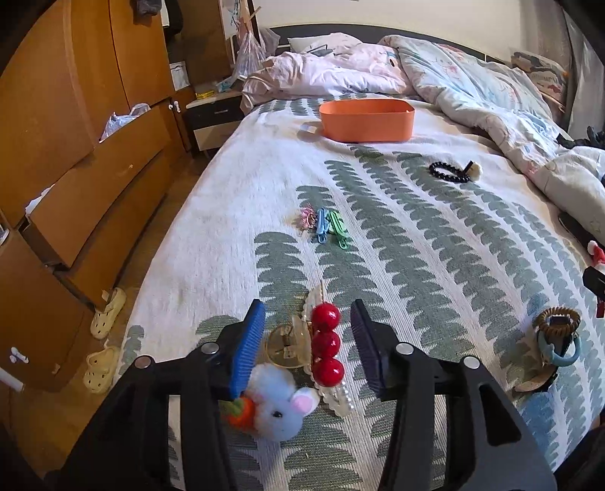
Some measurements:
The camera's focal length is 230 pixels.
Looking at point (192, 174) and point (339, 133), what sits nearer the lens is point (339, 133).
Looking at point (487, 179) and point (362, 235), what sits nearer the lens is point (362, 235).
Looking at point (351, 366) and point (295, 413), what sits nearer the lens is point (295, 413).
